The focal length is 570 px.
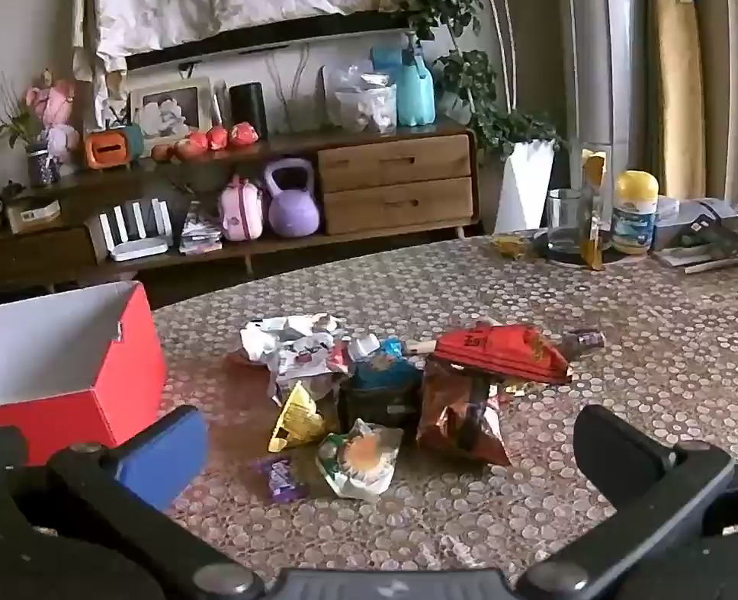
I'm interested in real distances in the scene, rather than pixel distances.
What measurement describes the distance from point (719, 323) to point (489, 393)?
12.89 inches

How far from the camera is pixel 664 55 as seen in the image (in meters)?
1.541

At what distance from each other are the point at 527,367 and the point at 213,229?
166.4 centimetres

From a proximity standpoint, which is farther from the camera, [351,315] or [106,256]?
[106,256]

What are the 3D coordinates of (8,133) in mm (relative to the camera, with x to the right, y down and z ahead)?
(-1469, -654, 1903)

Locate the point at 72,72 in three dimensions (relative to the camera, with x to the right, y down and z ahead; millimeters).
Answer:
(-1176, -879, 1900)

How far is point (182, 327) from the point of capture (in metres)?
0.698

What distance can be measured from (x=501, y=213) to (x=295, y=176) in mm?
734

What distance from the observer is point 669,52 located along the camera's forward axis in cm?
153.6

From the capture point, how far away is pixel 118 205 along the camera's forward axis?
196.4 centimetres

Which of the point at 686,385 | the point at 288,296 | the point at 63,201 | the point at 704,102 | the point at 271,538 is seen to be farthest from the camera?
the point at 63,201

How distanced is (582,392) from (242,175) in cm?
169.4

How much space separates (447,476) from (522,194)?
1649 millimetres

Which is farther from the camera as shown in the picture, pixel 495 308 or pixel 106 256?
pixel 106 256

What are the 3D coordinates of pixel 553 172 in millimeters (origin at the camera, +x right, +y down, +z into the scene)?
(687, -474, 2023)

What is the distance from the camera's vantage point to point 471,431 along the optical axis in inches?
16.07

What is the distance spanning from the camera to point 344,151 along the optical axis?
180.9 cm

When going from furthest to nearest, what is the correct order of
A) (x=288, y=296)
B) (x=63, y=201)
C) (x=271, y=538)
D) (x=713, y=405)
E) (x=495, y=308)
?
1. (x=63, y=201)
2. (x=288, y=296)
3. (x=495, y=308)
4. (x=713, y=405)
5. (x=271, y=538)

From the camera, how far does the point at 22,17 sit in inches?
70.50

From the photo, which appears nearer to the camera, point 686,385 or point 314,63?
point 686,385

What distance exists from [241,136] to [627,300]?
160.0 cm

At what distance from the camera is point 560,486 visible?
38.9 centimetres

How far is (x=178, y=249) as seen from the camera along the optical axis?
1953 millimetres
